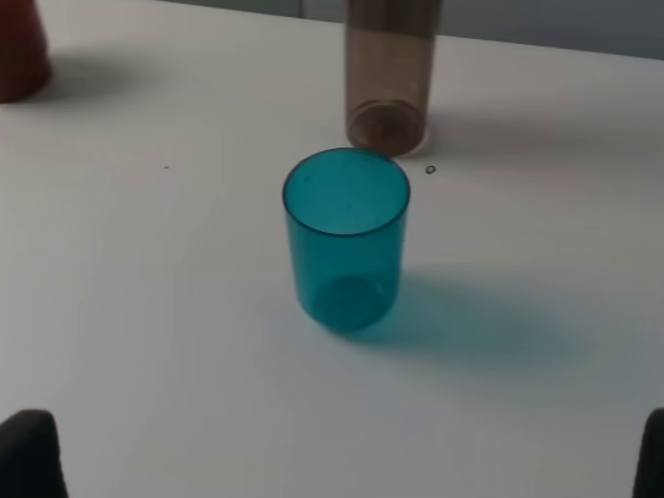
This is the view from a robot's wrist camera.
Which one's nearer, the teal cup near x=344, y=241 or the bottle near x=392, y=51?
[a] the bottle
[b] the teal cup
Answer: b
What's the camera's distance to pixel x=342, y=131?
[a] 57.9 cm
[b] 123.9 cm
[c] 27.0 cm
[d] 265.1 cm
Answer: a
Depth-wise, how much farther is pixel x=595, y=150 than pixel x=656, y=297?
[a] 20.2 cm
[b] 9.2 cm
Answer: b
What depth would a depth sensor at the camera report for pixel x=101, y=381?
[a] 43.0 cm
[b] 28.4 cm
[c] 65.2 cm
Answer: a
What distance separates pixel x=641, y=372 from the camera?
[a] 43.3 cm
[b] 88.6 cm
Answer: a
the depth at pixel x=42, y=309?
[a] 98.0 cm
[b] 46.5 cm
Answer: b
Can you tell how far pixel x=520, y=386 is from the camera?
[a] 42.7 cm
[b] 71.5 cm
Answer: a
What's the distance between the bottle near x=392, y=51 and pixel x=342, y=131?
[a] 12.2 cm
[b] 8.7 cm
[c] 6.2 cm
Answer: b
